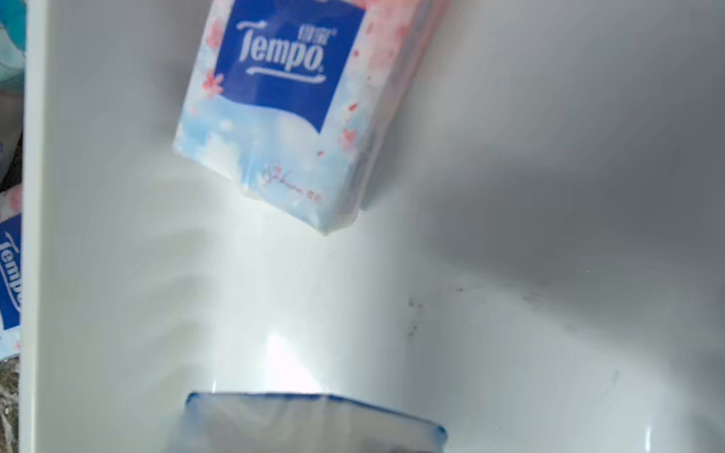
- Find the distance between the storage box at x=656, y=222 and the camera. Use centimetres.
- 13.1 cm.
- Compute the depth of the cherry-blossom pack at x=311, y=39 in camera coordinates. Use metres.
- 0.107 m.
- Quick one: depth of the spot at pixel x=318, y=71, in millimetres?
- 108 mm.
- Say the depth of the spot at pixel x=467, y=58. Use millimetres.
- 133 mm.
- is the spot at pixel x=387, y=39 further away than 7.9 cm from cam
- Yep.
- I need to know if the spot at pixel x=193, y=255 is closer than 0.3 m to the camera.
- Yep.
